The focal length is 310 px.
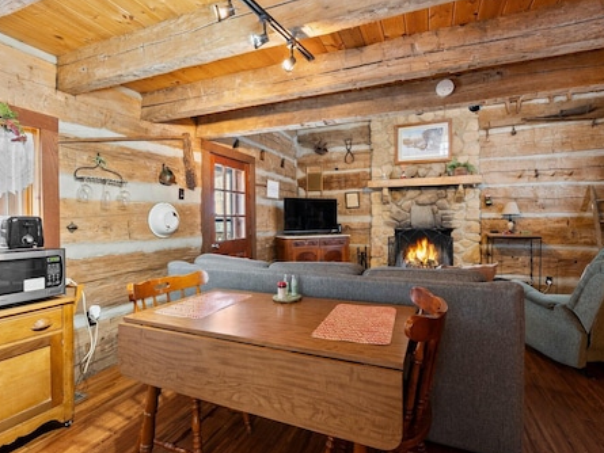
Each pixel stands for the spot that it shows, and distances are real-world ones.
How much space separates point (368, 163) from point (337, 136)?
75 cm

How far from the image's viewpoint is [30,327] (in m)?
1.73

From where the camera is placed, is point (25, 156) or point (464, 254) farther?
point (464, 254)

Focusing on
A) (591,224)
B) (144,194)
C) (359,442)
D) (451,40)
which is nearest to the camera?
(359,442)

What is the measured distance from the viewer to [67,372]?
187 centimetres

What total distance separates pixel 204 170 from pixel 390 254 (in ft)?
10.5

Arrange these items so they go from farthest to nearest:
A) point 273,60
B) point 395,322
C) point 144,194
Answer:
point 144,194 → point 273,60 → point 395,322

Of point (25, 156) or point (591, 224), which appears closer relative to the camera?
point (25, 156)

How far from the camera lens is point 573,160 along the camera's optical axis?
4131mm

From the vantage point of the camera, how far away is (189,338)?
52.5 inches

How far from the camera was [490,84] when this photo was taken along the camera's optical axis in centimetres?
234

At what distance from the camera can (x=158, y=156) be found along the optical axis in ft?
10.0

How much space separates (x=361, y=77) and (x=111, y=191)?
2173mm

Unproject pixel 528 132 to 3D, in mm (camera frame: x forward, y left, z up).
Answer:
(4322, -3279, 1354)

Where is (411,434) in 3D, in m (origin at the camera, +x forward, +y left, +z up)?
(1.08, -0.40, -0.74)

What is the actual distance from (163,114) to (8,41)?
3.34ft

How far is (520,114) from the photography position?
435 centimetres

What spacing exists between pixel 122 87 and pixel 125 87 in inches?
1.1

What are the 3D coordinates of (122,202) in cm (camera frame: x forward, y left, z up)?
(272, 150, 20)

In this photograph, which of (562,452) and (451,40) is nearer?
(562,452)

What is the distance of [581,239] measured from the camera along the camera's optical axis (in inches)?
162

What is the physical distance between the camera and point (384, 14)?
4.75 ft

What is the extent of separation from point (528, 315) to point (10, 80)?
416 cm
